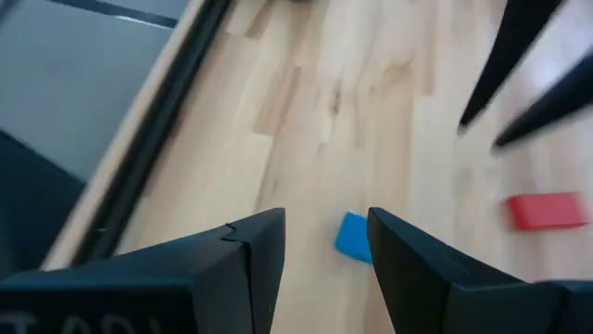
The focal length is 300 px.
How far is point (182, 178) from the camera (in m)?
0.264
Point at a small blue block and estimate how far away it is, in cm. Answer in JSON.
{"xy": [353, 246], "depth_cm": 24.9}
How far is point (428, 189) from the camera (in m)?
0.283
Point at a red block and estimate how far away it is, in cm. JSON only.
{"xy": [540, 210], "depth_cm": 27.0}
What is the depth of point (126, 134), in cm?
26.4
